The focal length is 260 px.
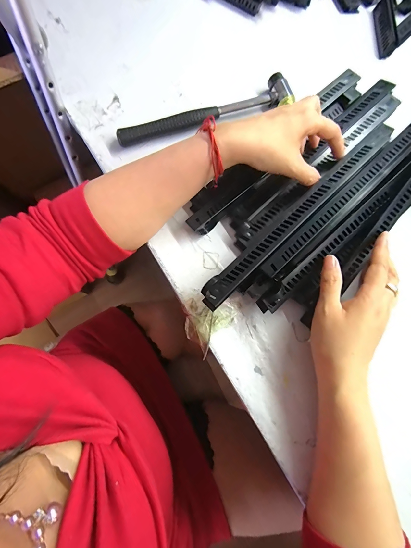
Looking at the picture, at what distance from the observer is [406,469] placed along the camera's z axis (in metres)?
0.278

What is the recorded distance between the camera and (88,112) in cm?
35.9

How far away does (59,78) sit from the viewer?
1.211 feet

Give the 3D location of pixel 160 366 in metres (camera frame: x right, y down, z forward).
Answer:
(-0.085, 0.176, 0.493)

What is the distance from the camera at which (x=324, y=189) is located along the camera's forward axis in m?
0.297

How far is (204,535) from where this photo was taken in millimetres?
390

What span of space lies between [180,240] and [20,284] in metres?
0.167

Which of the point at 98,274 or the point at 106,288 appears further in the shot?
the point at 106,288

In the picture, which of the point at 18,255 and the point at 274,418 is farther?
the point at 274,418

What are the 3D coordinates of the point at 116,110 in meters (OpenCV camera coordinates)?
(-0.124, -0.227, 0.360)

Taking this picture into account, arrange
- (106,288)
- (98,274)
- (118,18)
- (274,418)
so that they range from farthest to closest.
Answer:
(106,288), (118,18), (98,274), (274,418)

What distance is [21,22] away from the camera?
270 millimetres

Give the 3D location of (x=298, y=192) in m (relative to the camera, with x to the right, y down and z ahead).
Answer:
(0.113, -0.100, 0.315)

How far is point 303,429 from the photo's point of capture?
271mm

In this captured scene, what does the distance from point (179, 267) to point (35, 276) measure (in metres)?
0.144

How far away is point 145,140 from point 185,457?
0.477m

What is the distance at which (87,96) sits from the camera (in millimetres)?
363

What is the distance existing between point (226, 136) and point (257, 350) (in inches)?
8.72

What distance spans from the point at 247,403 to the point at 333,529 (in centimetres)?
11.1

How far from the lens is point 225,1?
0.405 meters

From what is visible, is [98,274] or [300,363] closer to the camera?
[300,363]

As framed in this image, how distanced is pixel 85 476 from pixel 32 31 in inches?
17.27

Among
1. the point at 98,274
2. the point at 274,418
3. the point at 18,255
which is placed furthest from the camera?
the point at 98,274
